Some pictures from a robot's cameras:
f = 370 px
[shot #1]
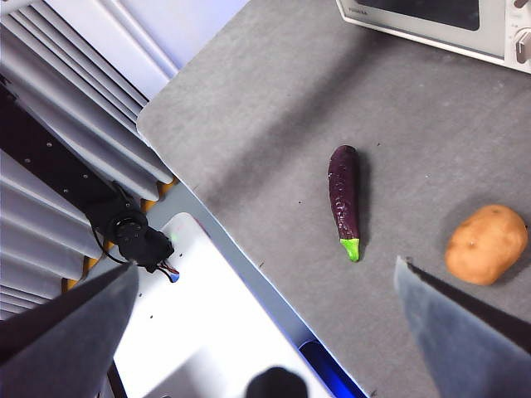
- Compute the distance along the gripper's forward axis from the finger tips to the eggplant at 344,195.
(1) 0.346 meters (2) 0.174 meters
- 1
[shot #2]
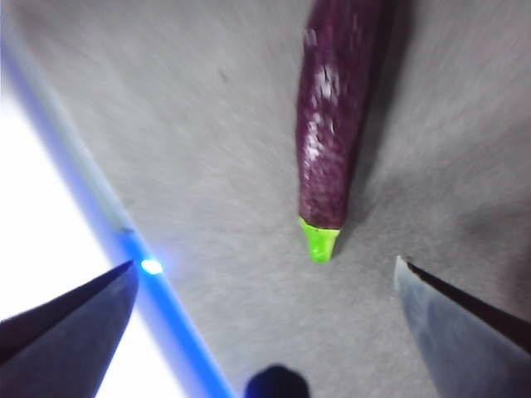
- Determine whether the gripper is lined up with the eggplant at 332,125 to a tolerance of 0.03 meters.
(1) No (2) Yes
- 1
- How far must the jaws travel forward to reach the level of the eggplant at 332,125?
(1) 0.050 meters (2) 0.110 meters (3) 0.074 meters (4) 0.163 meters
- 3
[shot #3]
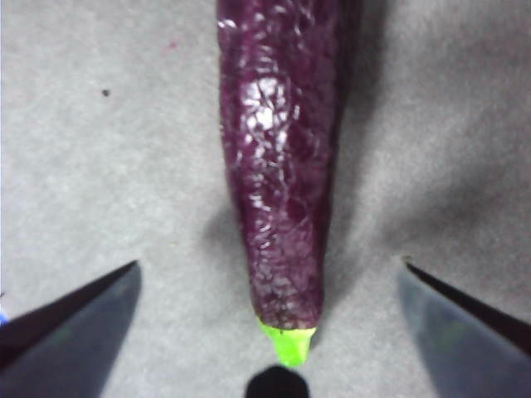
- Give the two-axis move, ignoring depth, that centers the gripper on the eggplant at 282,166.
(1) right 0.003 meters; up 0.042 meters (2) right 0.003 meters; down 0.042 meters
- 1
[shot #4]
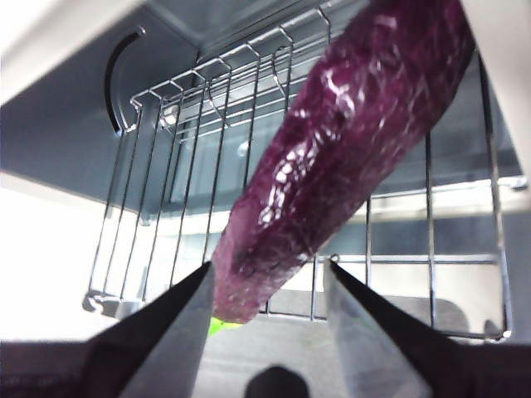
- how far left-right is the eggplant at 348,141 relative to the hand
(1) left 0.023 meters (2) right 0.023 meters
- 2
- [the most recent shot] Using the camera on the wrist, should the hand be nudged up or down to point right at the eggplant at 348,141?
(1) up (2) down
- 1
